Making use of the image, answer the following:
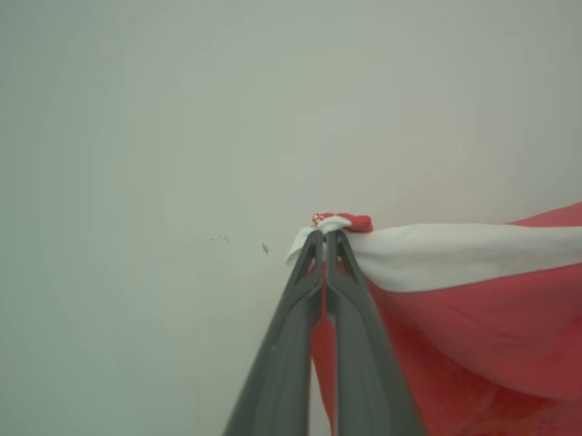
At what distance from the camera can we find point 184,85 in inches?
9.22

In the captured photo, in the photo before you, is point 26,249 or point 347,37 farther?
point 347,37

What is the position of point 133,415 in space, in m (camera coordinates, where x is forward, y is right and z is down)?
(0.257, -0.139, 0.175)

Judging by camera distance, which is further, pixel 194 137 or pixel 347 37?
pixel 347 37

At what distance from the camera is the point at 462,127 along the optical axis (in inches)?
13.73

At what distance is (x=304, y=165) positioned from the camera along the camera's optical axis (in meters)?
0.261

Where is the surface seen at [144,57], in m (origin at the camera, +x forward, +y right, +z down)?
(0.226, -0.107, -0.118)

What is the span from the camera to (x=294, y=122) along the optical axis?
255mm

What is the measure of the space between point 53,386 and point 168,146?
217mm

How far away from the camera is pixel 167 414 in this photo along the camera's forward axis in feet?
0.866

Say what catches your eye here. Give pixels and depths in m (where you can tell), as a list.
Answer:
- garment (507, 315)
- plain pale wall (174, 122): 0.236 m

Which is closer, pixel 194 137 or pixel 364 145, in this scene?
pixel 194 137

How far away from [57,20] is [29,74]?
0.139 feet

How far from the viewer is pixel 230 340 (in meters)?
0.268

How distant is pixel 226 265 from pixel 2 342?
0.177 meters

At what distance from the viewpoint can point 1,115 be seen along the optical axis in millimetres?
212

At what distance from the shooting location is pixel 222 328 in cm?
26.5

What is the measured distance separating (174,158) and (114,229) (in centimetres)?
7.2
